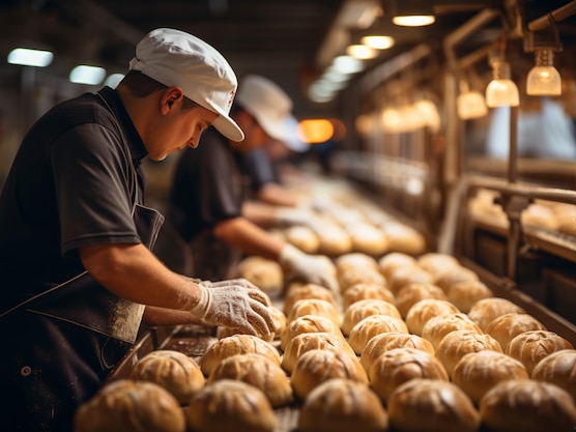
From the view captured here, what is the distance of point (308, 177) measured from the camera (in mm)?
14447

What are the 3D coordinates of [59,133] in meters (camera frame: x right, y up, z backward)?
(-0.72, 0.26, -2.00)

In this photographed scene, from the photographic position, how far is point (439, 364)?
200cm

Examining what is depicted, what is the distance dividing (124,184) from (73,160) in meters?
0.26

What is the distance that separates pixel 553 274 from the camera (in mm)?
2906

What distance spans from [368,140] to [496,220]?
7.78 meters

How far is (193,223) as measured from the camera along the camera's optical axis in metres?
4.18

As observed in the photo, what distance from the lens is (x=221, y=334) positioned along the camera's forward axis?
2634 mm

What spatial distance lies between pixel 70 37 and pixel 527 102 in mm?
4389

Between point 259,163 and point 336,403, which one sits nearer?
point 336,403

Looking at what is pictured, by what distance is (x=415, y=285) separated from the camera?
3176 mm

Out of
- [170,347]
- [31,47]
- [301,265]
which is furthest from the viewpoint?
[31,47]

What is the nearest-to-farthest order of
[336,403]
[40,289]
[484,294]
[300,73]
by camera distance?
[336,403] < [40,289] < [484,294] < [300,73]

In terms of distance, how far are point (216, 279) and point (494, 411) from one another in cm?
294

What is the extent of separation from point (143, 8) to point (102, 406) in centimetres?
696

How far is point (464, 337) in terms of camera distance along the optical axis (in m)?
2.22

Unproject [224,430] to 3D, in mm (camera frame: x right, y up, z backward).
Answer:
(-165, -555, -1639)

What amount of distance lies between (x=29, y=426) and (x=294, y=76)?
17642 mm

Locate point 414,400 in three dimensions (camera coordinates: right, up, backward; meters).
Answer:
(0.33, -0.49, -1.66)

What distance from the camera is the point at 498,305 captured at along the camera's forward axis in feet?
9.13

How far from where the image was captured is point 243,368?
1.97m

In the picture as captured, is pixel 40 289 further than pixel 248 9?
No
